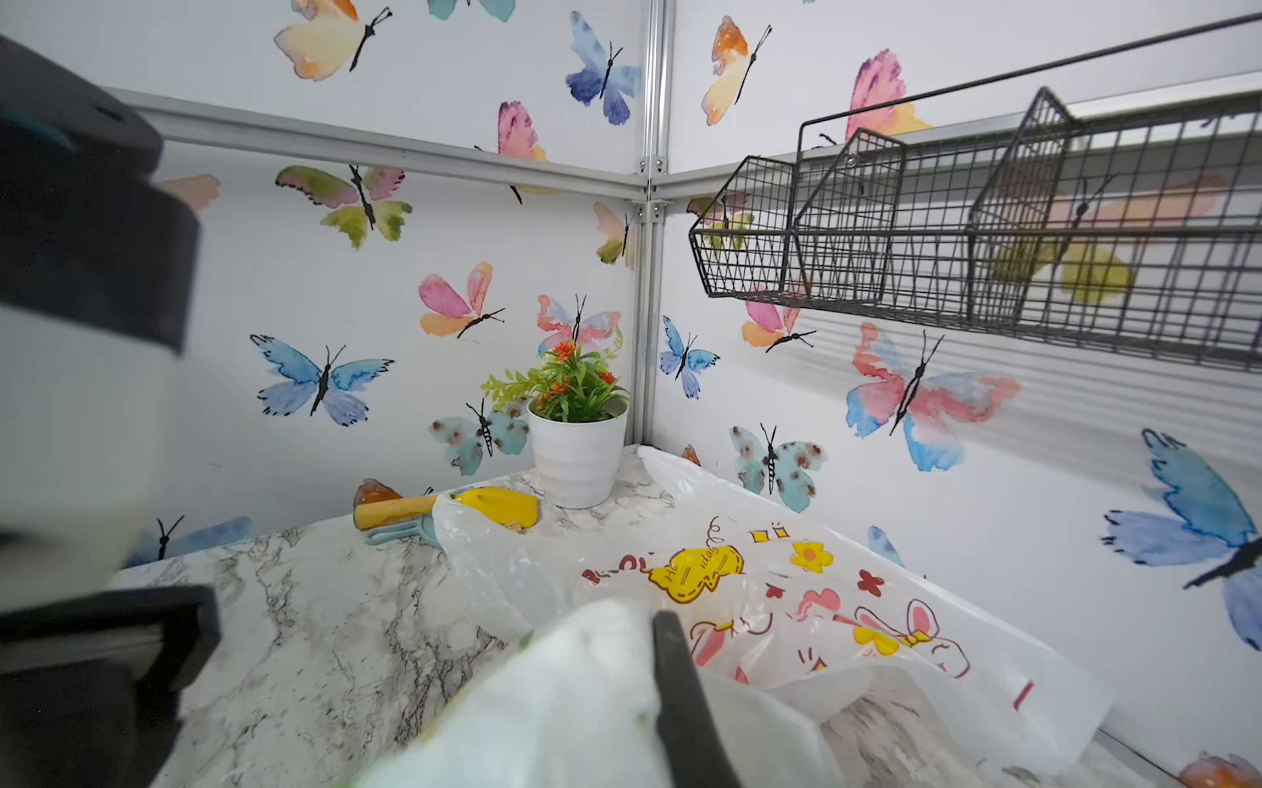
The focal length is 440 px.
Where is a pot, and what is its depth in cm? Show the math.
Position in the image: (576, 450)
Endpoints: (534, 456), (620, 453)
Span in the image = sqrt((620 - 534)^2 + (456 - 453)^2) = 86 px
True span ≈ 10.5 cm
Distance = focal length * true span / span in the image = 440 * 10.5 / 86 = 53.7 cm
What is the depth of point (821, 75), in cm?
46.9
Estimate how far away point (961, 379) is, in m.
0.40
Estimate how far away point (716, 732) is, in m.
0.07
